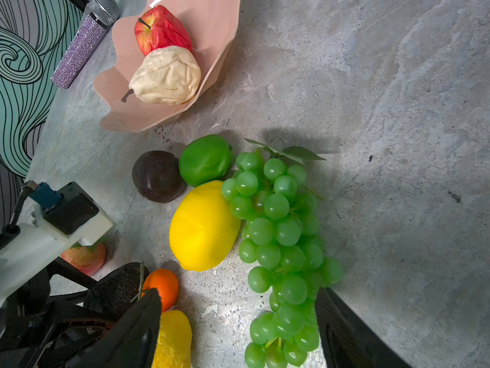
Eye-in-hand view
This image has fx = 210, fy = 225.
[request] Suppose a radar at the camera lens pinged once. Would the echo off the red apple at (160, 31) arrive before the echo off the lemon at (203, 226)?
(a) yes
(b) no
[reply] b
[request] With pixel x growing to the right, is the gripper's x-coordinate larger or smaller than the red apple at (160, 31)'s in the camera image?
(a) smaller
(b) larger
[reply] b
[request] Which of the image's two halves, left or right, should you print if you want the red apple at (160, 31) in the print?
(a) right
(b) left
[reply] b
